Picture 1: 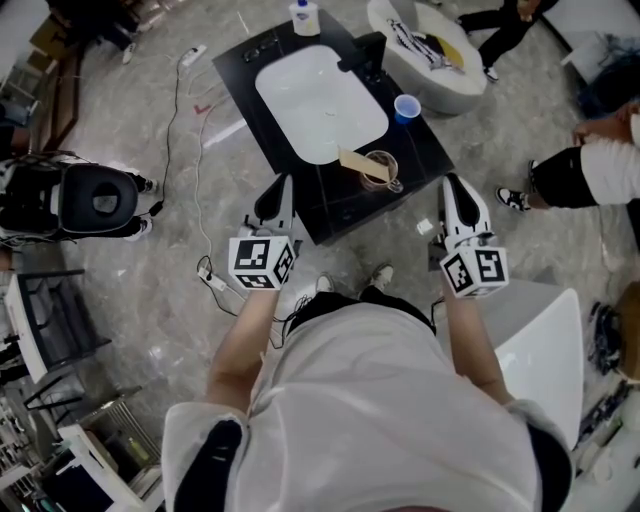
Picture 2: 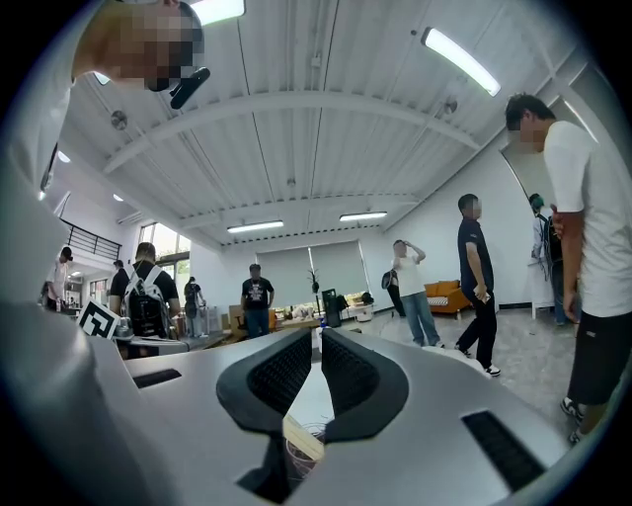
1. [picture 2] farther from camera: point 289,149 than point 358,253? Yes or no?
No.
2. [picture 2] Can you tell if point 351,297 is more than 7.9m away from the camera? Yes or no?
No.
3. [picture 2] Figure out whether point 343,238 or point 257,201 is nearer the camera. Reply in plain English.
Point 257,201 is nearer.
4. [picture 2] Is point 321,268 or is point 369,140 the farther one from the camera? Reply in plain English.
Point 321,268 is the farther one.
